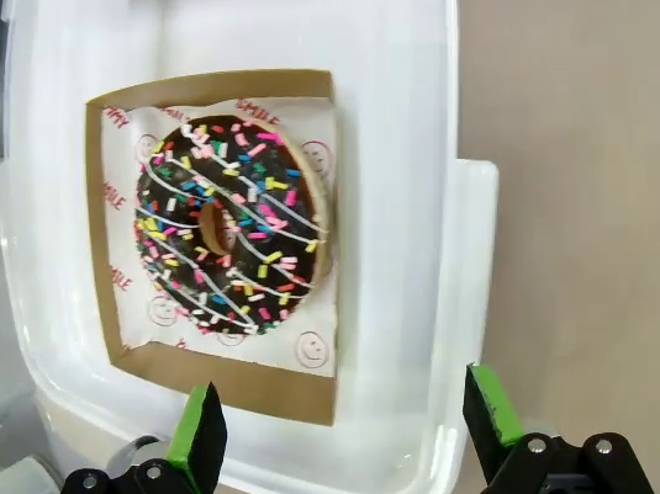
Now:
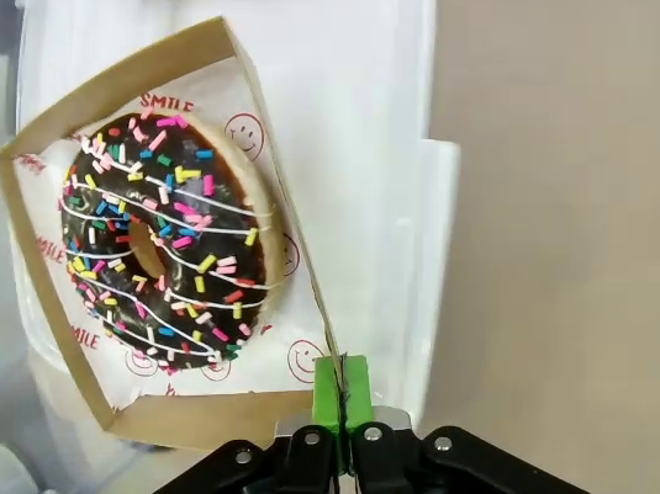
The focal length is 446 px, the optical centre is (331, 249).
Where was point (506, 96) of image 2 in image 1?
[552, 101]
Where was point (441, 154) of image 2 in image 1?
[478, 176]
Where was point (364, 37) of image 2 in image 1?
[379, 34]
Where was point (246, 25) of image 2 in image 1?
[241, 27]
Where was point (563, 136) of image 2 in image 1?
[620, 148]
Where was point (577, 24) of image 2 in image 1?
[630, 13]
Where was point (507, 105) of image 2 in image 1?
[554, 112]
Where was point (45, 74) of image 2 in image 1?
[32, 92]
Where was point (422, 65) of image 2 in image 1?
[451, 66]
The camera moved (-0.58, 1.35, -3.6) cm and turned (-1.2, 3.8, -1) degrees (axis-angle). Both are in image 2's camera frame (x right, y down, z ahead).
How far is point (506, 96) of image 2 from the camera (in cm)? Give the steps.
In image 1: (552, 101)
Lens distortion: too large to triangulate
Depth ≈ 19.7 cm
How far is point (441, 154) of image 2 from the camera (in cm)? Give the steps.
In image 1: (478, 176)
Lens distortion: too large to triangulate
Depth ≈ 19.1 cm
